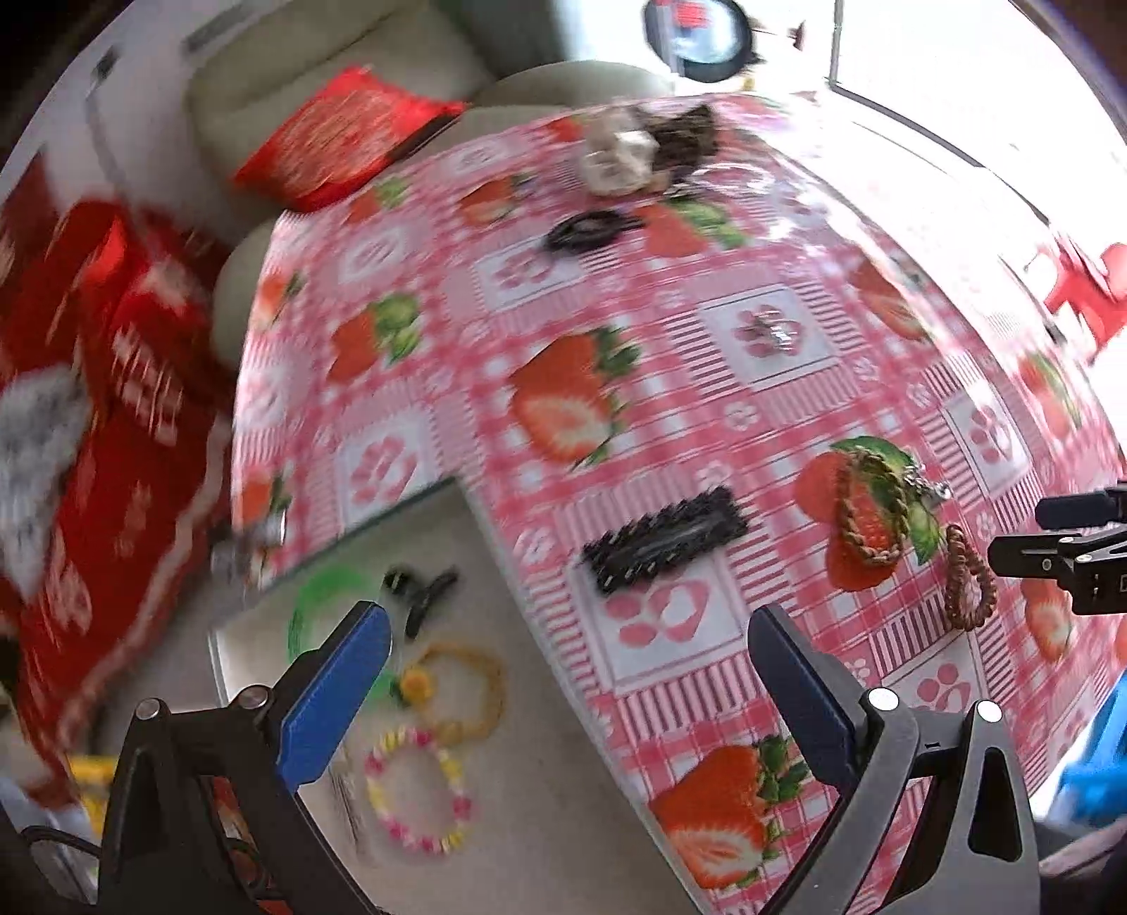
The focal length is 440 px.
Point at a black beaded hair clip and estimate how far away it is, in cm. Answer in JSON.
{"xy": [663, 541], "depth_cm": 20.1}
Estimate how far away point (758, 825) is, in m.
0.146
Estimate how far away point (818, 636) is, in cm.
17.5
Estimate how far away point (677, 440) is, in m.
0.224
